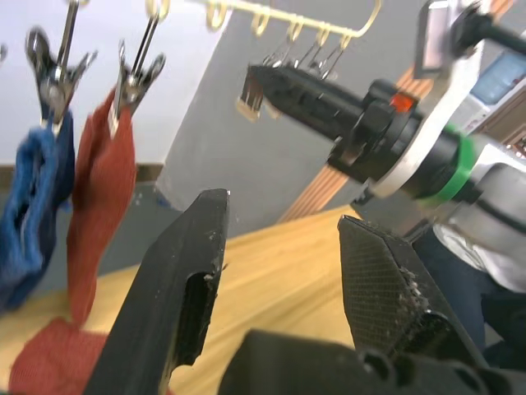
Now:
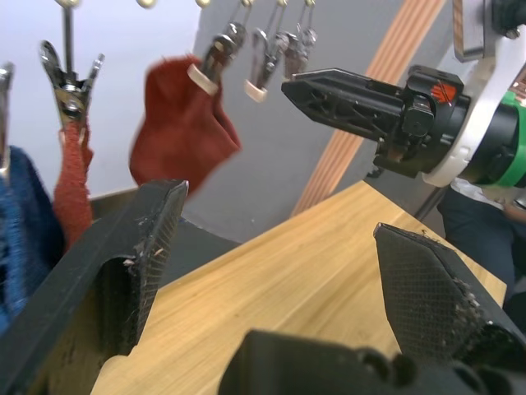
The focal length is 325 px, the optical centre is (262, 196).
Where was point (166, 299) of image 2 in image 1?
hidden
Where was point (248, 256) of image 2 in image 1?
[232, 251]
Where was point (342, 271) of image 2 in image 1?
[314, 282]
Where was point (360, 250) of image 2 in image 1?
[333, 267]
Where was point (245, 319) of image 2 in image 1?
[219, 307]
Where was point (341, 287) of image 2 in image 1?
[310, 296]
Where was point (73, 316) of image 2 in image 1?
on the gripper
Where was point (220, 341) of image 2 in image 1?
hidden
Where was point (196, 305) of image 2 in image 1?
hidden
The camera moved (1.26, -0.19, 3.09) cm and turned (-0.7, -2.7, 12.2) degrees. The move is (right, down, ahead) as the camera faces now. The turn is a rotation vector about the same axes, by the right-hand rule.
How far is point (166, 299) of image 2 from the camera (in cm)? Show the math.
Match in image 1: hidden, so can't triangulate
Estimated depth ≈ 33.1 cm
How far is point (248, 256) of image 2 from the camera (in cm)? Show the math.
Match in image 1: (232, 251)
Lens distortion: small
Without the rotation = (232, 251) rotated by (0.7, 2.7, -12.2) degrees = (259, 250)
Parallax in x = 259 − 248 = 11 px
Pixels from centre = 259 − 262 = -3 px
Depth = (focal length × move right − pixels from centre × move ahead) ÷ parallax = (325 × 1.26 − (-3) × 3.09) ÷ 11 = (409.5 − (-9.27)) ÷ 11 = 418.77 ÷ 11 = 38.1 cm
